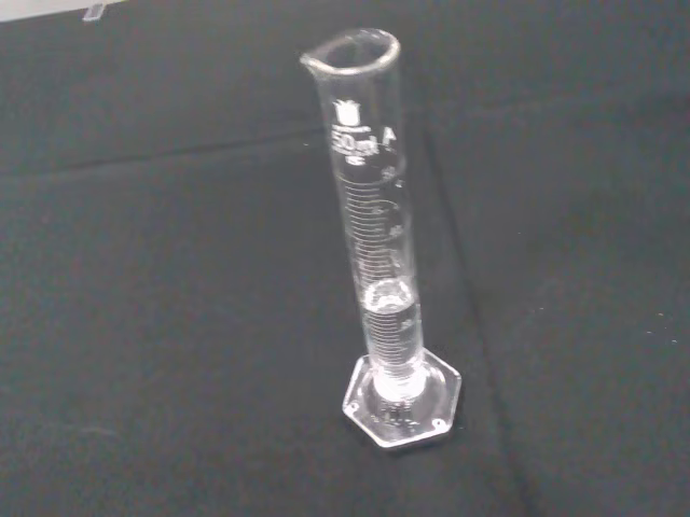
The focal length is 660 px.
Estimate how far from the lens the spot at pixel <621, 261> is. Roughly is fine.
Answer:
0.39 m
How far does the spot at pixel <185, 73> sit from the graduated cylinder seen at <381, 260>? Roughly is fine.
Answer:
0.45 m
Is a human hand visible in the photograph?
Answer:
No, there is no human hand visible in the photograph.
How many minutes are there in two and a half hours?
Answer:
150 minutes
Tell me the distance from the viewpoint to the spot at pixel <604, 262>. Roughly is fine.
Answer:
0.39 m
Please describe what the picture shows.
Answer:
The picture shows a clear graduated cylinder with a hexagonal base, partly filled with a colourless liquid, standing on a black surface.
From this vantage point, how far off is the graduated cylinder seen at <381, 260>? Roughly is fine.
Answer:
0.26 m
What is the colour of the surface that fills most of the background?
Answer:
The surface is black.
